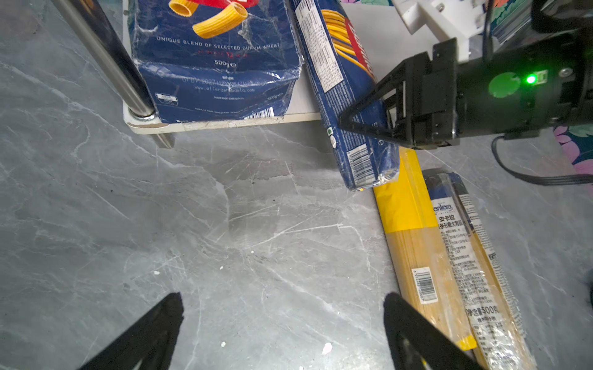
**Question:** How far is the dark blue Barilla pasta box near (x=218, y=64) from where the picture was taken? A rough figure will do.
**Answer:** 18 centimeters

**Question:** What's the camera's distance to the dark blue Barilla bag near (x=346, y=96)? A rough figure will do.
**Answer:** 22 centimeters

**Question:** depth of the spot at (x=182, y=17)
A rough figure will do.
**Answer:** 19 centimeters

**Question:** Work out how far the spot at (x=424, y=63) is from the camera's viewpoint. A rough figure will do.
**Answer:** 16 centimeters

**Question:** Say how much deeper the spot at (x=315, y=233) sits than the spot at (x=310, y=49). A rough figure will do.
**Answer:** 5 centimeters

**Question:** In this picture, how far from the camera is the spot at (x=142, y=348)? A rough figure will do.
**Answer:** 7 centimeters

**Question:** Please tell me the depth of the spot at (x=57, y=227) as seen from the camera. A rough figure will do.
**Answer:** 23 centimeters

